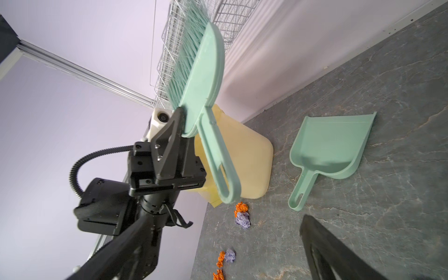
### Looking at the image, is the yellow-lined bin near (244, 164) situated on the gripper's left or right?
right

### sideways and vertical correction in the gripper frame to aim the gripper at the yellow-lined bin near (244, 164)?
right: 50 mm, down: 160 mm

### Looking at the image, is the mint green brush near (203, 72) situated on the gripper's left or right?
left

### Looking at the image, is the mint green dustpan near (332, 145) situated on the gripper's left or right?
right

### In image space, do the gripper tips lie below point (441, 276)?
no

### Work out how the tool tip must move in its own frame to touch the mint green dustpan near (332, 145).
right: 220 mm, down: 76 mm, forward: 216 mm

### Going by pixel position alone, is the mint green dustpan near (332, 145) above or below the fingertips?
above

